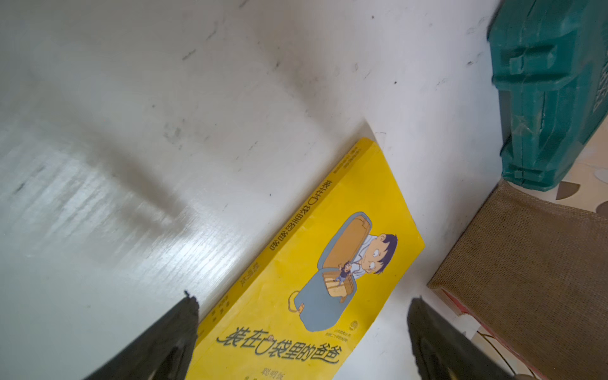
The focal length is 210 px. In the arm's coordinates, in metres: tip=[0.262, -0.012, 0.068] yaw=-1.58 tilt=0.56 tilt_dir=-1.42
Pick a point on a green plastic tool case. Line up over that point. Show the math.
Green plastic tool case: pixel (547, 37)
Going straight down, the gripper lands at: (257, 242)
Offset right in the image ~ 0.222 m
Offset up in the image ~ 0.122 m
Image right, in the arm's axes = (cos(yaw), sin(yaw)) = (cos(-1.58), sin(-1.58)) = (-0.009, -1.000)
Image up, in the arm's axes = (-sin(yaw), cos(yaw)) = (1.000, -0.009)
Move = offset right * image right + offset up * image up = 0.222 * (-0.009, -1.000) + 0.122 * (1.000, -0.009) = (0.120, -0.223) m
New position = tip + move = (0.262, -0.012) + (0.120, -0.223) = (0.382, -0.235) m
Distance to move = sqrt(0.120**2 + (-0.223)**2) = 0.253 m
Lined up before moving (within 0.02 m)? 0.253 >= 0.02, so no
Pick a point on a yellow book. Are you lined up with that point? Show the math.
Yellow book: pixel (288, 323)
Going straight down, the gripper lands at: (257, 242)
Offset right in the image ~ 0.014 m
Offset up in the image ~ -0.066 m
Image right, in the arm's axes = (cos(yaw), sin(yaw)) = (cos(-1.58), sin(-1.58)) = (-0.009, -1.000)
Image up, in the arm's axes = (-sin(yaw), cos(yaw)) = (1.000, -0.009)
Move = offset right * image right + offset up * image up = 0.014 * (-0.009, -1.000) + (-0.066) * (1.000, -0.009) = (-0.066, -0.013) m
New position = tip + move = (0.262, -0.012) + (-0.066, -0.013) = (0.196, -0.025) m
Distance to move = sqrt((-0.066)**2 + (-0.013)**2) = 0.067 m
Lined up (within 0.02 m)? 0.067 >= 0.02, so no
